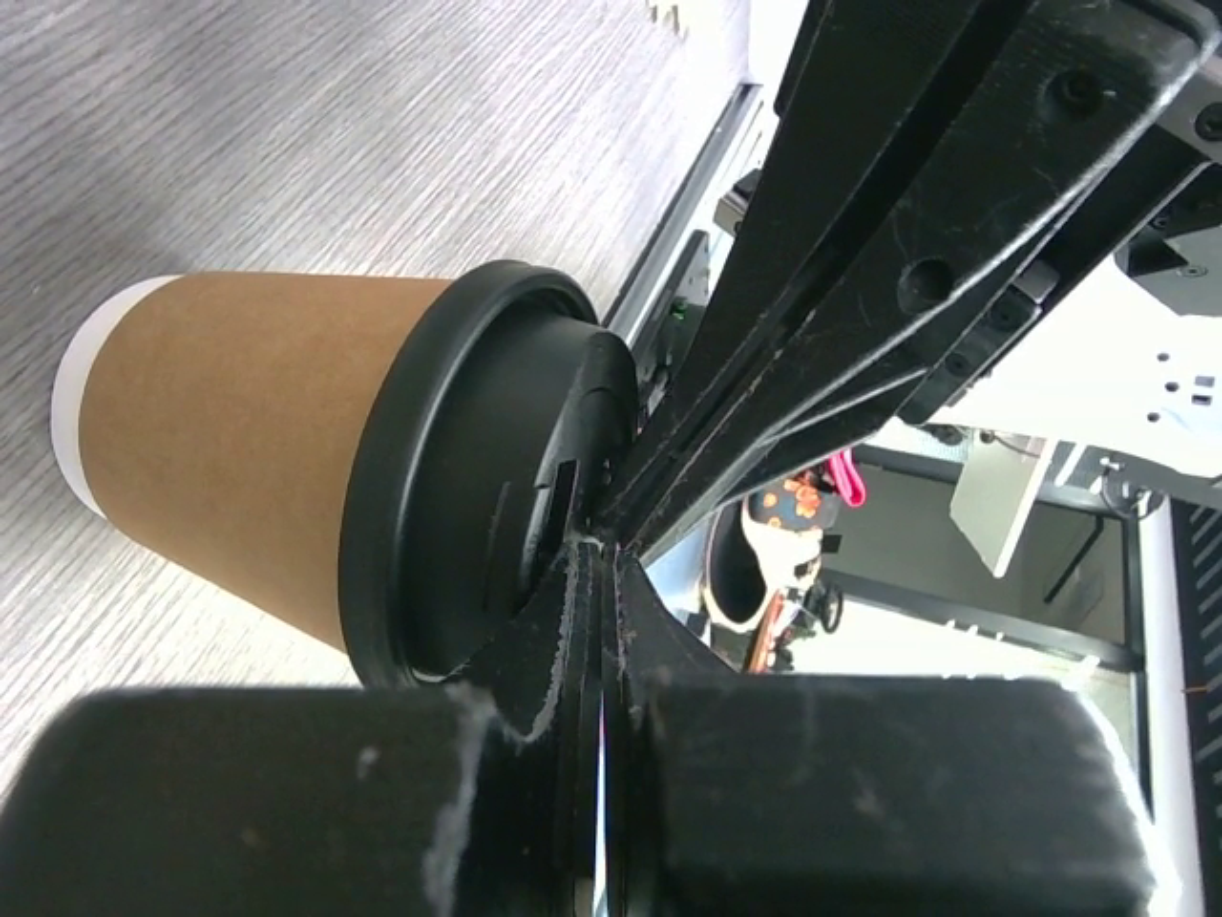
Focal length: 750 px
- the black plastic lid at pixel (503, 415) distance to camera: 4.7in.
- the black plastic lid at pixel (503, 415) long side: 3.2in.
